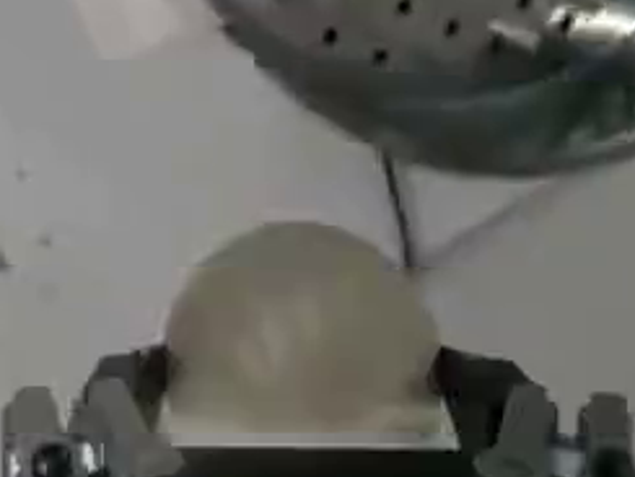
Comparing the surface at (268, 84) with the surface at (403, 247), the nearer to the camera is the surface at (268, 84).
When the surface at (286, 3) and the surface at (478, 252) are compared by camera distance, the farther is the surface at (478, 252).
The depth at the surface at (296, 190) is 55.1 cm.
